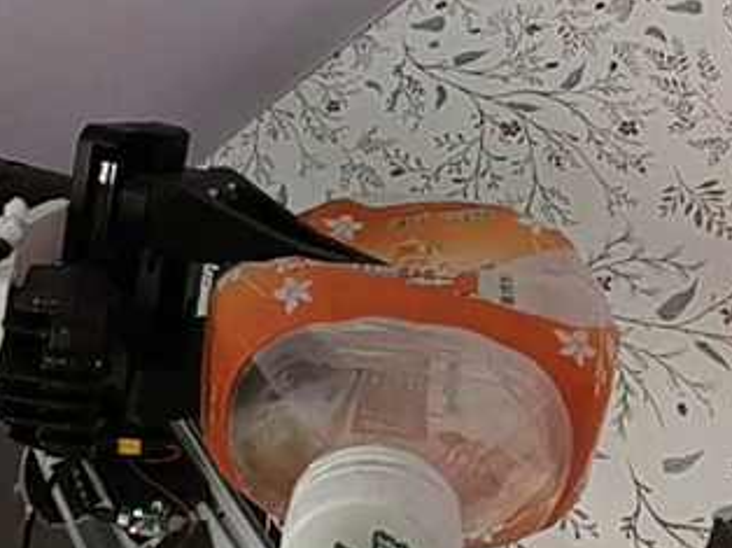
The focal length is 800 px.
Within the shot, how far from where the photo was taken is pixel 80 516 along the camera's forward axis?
0.560 meters

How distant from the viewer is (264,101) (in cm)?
75.2

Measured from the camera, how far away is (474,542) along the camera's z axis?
168mm

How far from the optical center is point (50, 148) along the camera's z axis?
0.650 metres

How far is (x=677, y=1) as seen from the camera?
592 millimetres

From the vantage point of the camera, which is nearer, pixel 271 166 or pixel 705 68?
pixel 705 68

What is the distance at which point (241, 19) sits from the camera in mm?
683

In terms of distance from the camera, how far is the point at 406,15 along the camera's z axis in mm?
694

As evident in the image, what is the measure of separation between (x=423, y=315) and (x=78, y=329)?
0.074 m

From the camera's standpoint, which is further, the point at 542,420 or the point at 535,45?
the point at 535,45

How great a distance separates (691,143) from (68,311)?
47.7cm

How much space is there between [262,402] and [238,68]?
1.944 feet

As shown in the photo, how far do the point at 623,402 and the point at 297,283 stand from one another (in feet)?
1.112

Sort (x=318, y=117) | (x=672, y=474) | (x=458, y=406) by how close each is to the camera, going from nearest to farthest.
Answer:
(x=458, y=406) → (x=672, y=474) → (x=318, y=117)

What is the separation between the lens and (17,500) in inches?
23.11

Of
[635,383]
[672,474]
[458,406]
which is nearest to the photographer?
[458,406]

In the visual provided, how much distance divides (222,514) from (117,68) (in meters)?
0.373

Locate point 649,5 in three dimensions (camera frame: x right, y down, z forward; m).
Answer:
(0.234, -0.219, 0.600)

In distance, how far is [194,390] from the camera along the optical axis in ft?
0.786

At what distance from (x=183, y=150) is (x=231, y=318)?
95 millimetres

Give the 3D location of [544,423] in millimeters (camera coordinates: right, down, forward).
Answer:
(38, 32, 166)

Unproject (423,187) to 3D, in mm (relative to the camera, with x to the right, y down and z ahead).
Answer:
(43, -65, 594)

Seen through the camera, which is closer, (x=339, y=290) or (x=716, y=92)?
(x=339, y=290)
